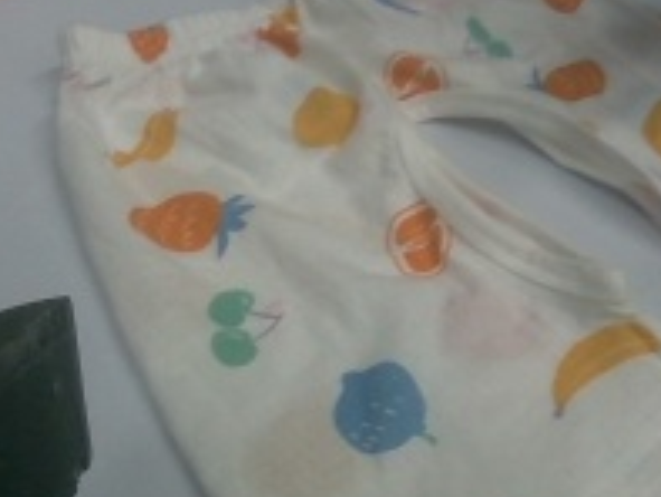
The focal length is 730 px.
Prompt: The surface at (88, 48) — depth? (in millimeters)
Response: Estimated at 313 millimeters.

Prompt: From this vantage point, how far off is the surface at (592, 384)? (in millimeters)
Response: 214 millimeters, roughly.

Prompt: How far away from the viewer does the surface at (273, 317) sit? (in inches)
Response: Around 9.0 inches.

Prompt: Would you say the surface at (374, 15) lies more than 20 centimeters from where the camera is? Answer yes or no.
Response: Yes

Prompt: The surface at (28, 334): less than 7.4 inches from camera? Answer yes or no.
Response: Yes

